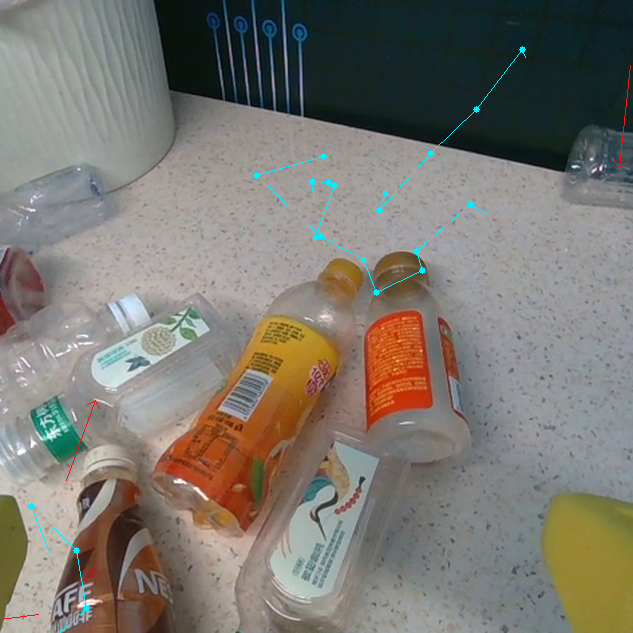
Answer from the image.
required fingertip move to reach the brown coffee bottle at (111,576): left: 80 mm, down: 146 mm and forward: 103 mm
